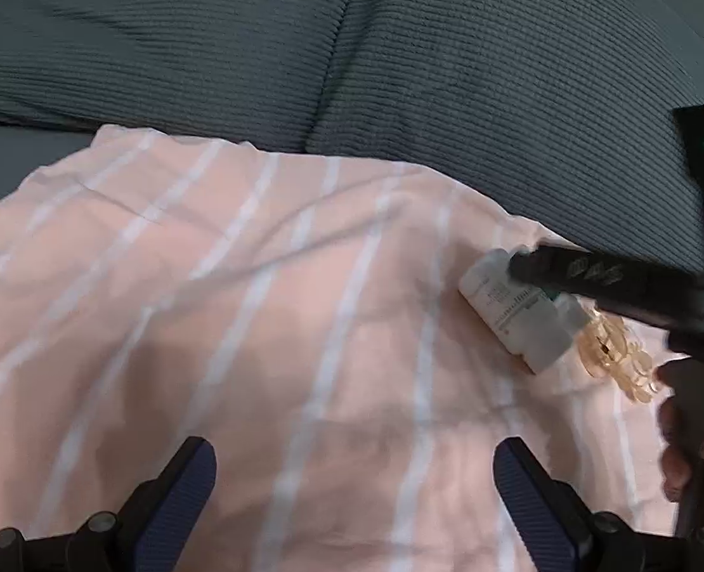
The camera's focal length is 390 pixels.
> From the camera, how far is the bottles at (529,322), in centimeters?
Roughly 22.1 centimeters from the viewpoint.
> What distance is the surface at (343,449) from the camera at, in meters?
It's roughly 0.161 meters from the lens.
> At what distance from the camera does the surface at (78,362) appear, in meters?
0.148 meters, roughly.
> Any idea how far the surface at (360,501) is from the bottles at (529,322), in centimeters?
They're about 14.7 centimeters apart.
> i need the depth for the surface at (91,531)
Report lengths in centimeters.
Approximately 5.7 centimeters.
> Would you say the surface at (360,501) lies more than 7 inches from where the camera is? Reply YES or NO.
NO.
